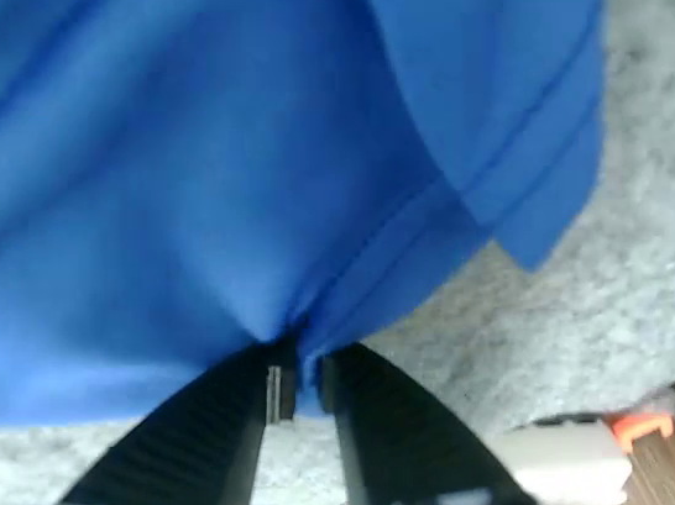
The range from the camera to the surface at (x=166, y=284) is 10.3 cm.
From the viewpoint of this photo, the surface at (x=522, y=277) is 12.4 cm away.
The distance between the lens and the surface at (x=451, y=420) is 9.8 cm.
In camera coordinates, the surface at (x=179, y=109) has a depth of 8.2 cm.
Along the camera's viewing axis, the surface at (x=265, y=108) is 8.5 cm out.
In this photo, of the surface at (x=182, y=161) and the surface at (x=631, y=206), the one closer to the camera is the surface at (x=182, y=161).
